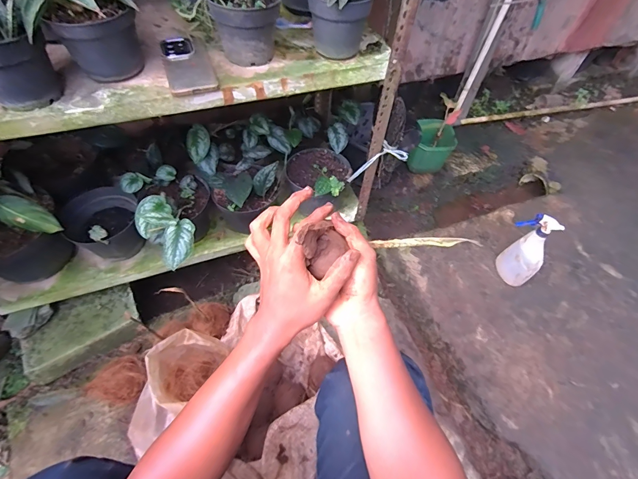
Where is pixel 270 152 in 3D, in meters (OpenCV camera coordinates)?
(-0.134, -0.240, 0.925)

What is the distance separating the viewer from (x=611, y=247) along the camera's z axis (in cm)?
115.0

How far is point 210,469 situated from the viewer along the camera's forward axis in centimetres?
37.3

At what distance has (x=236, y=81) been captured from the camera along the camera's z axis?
0.58m

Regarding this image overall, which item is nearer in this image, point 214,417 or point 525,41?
point 214,417

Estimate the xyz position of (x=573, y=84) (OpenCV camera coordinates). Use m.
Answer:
(1.232, -0.750, 1.618)

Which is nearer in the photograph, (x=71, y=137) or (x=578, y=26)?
(x=71, y=137)

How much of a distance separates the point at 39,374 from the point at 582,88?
7.752 ft

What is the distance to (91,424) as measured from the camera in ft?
2.57

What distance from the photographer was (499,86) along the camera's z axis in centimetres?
166.1

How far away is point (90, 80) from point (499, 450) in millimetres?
1200

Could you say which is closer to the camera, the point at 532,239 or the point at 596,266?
the point at 532,239

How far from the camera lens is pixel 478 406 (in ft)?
2.88

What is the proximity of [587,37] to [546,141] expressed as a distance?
41.7cm

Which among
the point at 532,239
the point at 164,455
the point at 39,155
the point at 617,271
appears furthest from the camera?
the point at 617,271

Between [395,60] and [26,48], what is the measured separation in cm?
57.0

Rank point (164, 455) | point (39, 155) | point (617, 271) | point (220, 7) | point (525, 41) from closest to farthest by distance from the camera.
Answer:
point (164, 455)
point (220, 7)
point (39, 155)
point (617, 271)
point (525, 41)

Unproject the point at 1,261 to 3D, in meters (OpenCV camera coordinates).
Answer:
(-0.653, 0.046, 0.686)

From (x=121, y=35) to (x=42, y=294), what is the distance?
64.1 cm

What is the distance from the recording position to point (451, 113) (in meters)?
1.27

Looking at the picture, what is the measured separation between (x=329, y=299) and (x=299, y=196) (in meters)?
0.13

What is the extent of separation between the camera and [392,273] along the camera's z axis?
1122 mm

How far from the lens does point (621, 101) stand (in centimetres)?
164.0
